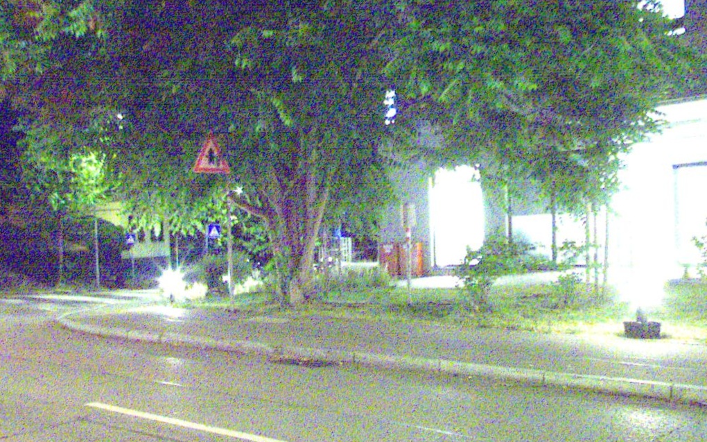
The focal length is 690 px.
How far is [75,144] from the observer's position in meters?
13.8

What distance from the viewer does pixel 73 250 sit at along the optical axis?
36303mm

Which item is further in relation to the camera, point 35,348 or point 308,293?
point 308,293

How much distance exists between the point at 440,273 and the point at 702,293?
1095cm

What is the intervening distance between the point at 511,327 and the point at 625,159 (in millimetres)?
4644

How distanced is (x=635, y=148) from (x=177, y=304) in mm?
8927

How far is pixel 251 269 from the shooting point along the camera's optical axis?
21.7m

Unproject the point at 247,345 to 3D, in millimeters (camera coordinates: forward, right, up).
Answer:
(9216, -1432, -1634)

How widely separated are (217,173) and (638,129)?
6943 millimetres

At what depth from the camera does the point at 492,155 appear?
14156 millimetres

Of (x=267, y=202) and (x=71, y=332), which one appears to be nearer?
(x=71, y=332)

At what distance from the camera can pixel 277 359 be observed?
8.75 metres

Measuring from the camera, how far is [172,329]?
10.6 m

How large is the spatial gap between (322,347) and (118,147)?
24.1ft

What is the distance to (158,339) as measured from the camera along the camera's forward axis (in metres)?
10.0

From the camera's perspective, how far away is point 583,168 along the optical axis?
11052mm

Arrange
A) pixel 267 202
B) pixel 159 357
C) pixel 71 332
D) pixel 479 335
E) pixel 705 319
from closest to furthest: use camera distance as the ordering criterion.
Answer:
pixel 159 357
pixel 479 335
pixel 705 319
pixel 71 332
pixel 267 202

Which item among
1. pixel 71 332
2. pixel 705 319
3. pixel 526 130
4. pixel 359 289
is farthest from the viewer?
pixel 359 289

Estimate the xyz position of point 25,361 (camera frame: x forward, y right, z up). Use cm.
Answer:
(854, -431, -180)

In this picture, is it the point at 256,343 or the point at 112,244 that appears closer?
the point at 256,343

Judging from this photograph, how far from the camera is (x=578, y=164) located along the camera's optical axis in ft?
37.1

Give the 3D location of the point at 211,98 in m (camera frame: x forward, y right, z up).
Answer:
(10.84, -2.25, 1.89)

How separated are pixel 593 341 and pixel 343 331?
10.5 ft
